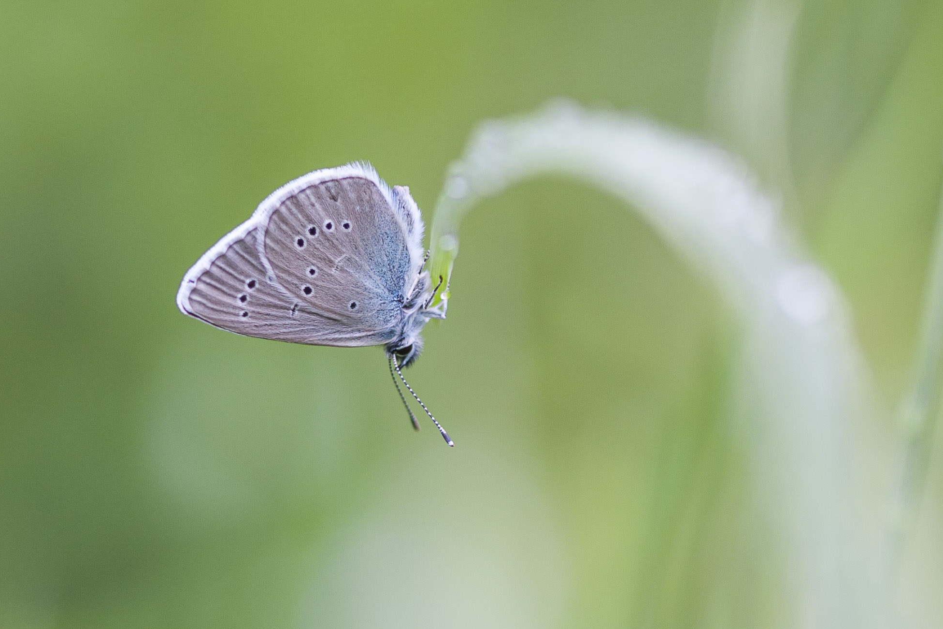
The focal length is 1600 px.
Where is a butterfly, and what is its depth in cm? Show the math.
Location: (324, 270)
Opposite edges: (195, 261), (440, 278)
Size in pixels = sqrt((440 - 195)^2 + (278 - 261)^2) = 246 px
Actual size: about 1.7 cm
Depth = focal length * actual size / size in pixels = 1600 * 1.7 / 246 = 11.1 cm
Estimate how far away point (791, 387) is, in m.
0.119
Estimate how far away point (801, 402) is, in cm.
11.8
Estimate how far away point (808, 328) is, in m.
0.118
